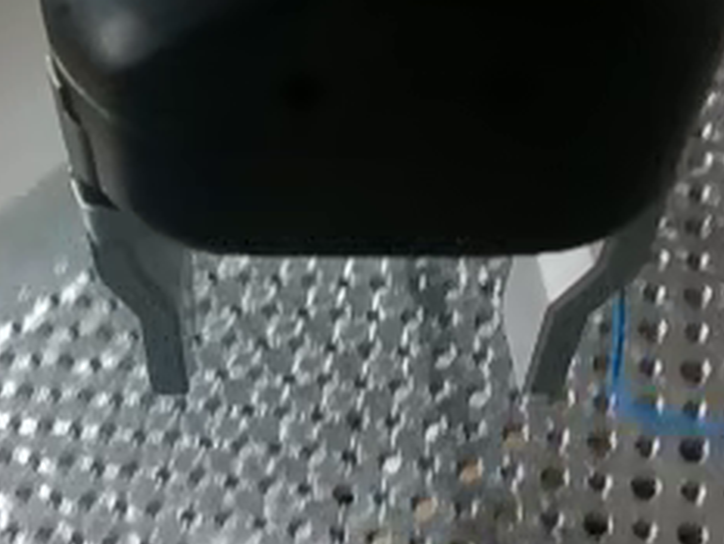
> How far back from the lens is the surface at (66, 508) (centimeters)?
34.8 centimeters
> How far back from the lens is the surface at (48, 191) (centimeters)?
43.1 centimeters
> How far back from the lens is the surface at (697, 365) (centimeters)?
33.3 centimeters
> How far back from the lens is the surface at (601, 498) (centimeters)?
31.5 centimeters
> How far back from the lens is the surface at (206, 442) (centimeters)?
35.3 centimeters
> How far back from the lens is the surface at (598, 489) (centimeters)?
32.0 centimeters
